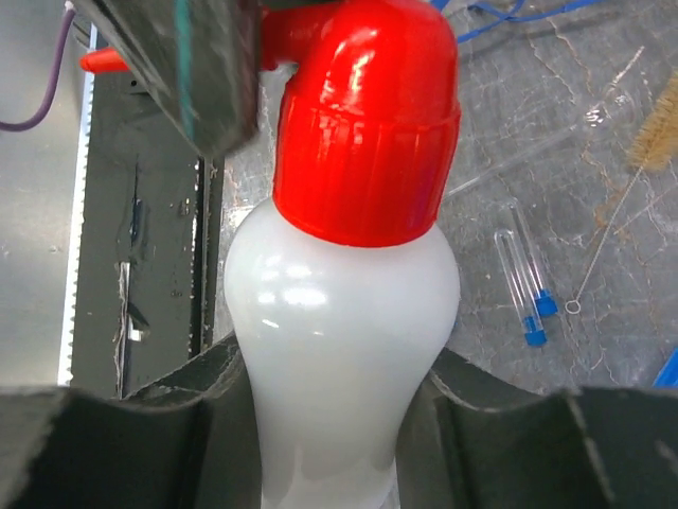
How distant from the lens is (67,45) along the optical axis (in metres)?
0.417

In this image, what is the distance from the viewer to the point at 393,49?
0.208 ft

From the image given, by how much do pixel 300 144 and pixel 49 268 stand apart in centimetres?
40.8

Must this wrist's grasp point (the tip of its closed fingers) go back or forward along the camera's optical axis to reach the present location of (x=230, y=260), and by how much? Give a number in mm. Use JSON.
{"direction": "back", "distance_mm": 60}

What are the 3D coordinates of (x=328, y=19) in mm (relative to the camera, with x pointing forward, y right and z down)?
(67, -1, -38)

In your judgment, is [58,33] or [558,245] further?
[58,33]

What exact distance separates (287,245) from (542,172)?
0.944 feet

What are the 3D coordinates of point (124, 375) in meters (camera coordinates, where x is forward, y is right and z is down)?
(0.351, -0.181, 0.103)

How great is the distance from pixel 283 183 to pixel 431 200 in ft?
0.092

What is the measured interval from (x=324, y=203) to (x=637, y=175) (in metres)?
0.315

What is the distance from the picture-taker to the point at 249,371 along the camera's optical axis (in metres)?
0.089

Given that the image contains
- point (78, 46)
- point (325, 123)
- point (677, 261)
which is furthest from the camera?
point (78, 46)

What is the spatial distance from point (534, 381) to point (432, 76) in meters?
0.281

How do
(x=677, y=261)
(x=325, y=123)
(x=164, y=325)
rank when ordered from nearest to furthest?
(x=325, y=123) → (x=677, y=261) → (x=164, y=325)

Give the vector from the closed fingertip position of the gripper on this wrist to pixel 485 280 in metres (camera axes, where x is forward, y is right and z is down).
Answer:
(0.157, 0.112, -0.002)

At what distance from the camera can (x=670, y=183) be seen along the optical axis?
290mm

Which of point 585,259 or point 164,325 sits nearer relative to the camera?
point 585,259

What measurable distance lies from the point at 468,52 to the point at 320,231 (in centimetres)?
32.2

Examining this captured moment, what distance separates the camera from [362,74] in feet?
0.212

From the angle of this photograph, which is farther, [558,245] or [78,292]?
[78,292]

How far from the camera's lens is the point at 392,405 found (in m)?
0.071

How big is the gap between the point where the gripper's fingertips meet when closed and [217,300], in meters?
0.223

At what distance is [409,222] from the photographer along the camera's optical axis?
0.077 meters

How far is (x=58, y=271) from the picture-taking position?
0.380 m

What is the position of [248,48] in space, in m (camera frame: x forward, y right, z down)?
(0.063, -0.014, -0.032)

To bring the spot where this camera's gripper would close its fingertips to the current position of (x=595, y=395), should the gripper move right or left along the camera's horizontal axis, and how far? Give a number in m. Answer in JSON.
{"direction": "right", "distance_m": 0.023}

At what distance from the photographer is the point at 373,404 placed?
0.086 m
